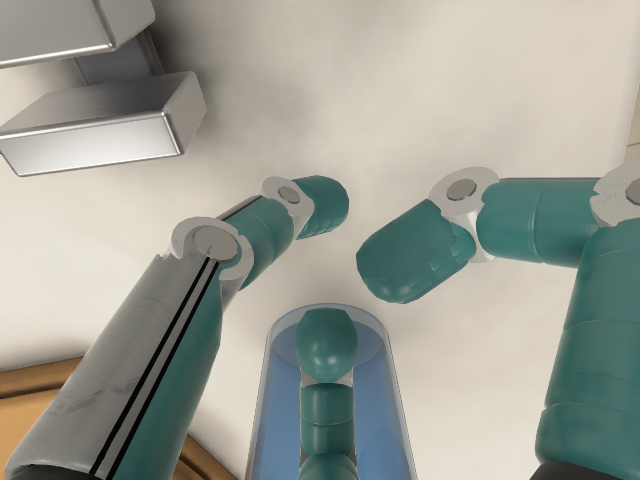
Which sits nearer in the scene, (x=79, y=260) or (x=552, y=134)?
(x=552, y=134)

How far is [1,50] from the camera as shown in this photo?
8.3 cm

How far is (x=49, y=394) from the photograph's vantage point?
0.729 feet

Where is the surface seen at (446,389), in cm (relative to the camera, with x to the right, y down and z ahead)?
(8.1, 9.6, 26.4)

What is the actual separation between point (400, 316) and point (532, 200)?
14.7 centimetres

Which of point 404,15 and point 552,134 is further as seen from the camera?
point 552,134

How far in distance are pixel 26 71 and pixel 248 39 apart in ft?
0.25

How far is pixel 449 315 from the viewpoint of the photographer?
0.22 meters

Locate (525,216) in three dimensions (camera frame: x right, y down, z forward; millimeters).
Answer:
(39, -4, 78)

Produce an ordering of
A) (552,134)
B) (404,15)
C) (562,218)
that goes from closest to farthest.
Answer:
(562,218) → (404,15) → (552,134)

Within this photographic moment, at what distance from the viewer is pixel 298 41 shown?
130mm

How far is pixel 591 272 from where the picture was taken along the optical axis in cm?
6.3

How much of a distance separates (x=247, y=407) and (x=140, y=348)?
0.783 feet

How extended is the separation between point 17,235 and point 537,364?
11.12 inches

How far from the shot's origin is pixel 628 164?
0.07 metres

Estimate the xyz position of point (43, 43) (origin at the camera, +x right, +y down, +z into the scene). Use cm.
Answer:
(-5.5, -3.9, 8.2)

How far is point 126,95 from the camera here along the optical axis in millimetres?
116

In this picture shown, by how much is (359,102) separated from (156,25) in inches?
2.70

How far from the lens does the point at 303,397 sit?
13.1 centimetres

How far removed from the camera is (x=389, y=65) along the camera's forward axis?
0.441 ft

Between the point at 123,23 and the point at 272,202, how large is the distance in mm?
50

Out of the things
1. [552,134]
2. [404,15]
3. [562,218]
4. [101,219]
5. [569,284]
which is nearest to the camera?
[562,218]
